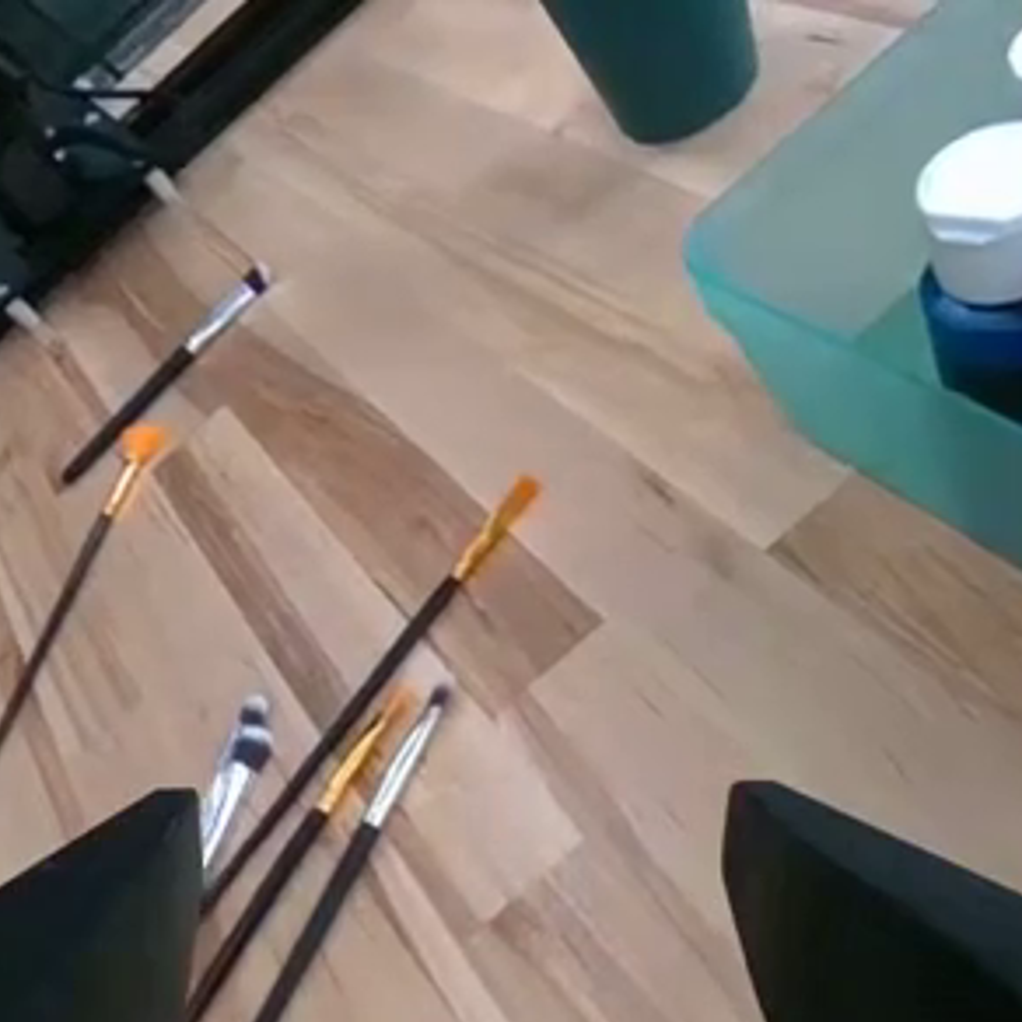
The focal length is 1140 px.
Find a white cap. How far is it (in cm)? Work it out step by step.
Position in the image: (1002, 180)
Edge pixels: (995, 125), (1006, 304)
Apparent size = √((1006 - 995)² + (304 - 125)²) = 179 px
Physical size ≈ 3.2 cm
Depth = focal length × physical size / apparent size = 1140 × 3.2 / 179 = 20.4 cm
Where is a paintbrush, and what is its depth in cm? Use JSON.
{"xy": [138, 449], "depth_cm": 51.0}
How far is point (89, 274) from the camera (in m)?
0.64
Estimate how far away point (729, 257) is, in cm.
29.7
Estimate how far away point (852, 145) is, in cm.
29.4
